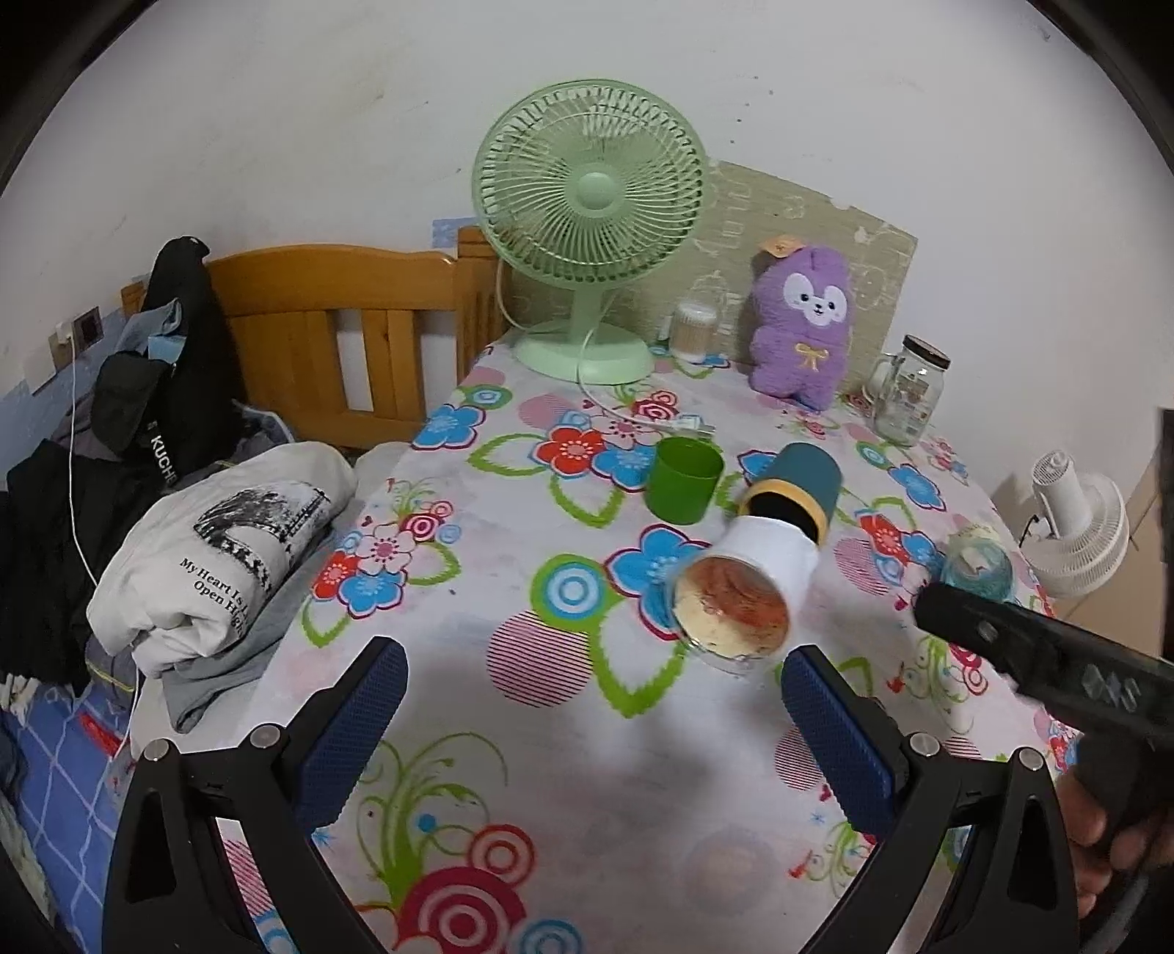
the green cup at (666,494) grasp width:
5 cm
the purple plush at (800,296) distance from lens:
48 cm
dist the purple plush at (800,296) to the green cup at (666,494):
37 cm
